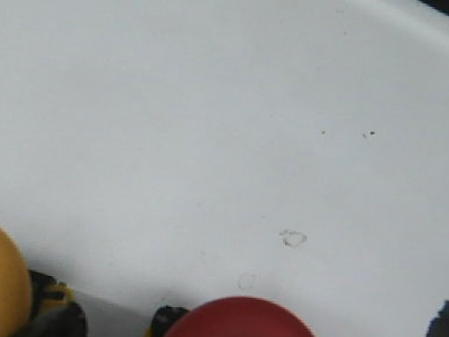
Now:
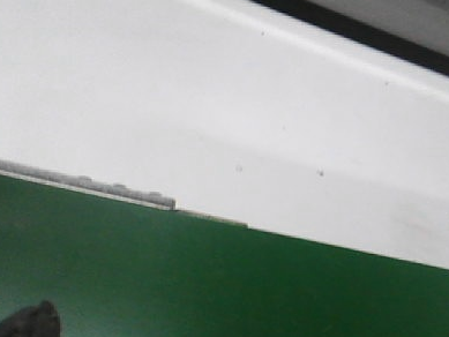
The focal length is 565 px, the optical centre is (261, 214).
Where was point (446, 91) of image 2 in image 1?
out of view
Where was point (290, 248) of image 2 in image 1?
out of view
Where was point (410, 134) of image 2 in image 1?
out of view
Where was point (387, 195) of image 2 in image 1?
out of view
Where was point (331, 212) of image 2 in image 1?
out of view
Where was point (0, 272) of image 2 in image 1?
out of view
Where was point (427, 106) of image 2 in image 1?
out of view
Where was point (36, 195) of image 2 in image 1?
out of view
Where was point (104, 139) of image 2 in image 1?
out of view
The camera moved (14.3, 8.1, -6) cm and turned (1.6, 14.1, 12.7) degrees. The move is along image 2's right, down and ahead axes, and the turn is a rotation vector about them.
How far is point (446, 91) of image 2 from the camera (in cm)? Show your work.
Match in image 1: out of view, so can't triangulate
Depth ~ 41.7 cm
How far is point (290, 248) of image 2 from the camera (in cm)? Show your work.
Match in image 1: out of view, so can't triangulate
Depth ~ 24.0 cm
